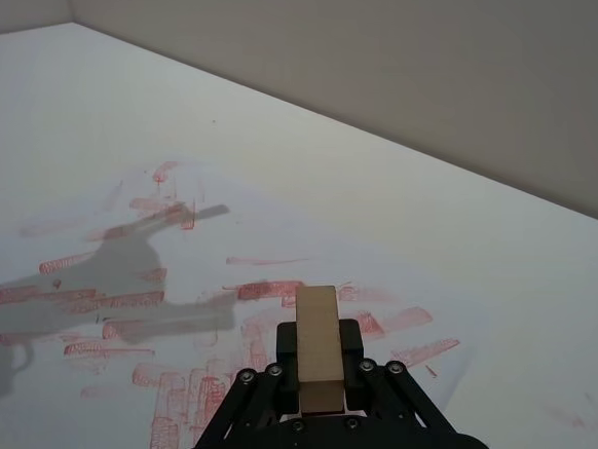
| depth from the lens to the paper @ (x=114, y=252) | 10in |
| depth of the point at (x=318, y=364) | 6in |
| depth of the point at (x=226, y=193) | 13in |
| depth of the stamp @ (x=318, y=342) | 6in |
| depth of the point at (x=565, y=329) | 9in |
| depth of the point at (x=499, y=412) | 7in |
